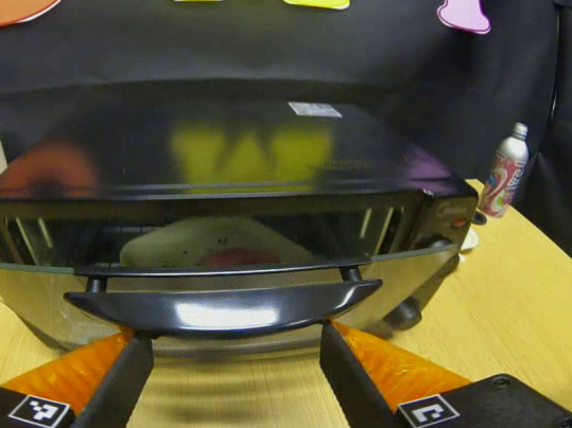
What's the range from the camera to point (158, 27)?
457 mm
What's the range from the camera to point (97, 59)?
452 mm
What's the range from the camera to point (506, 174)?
476 mm
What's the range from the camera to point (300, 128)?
265 mm
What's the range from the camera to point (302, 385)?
253 mm
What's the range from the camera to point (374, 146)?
246 mm
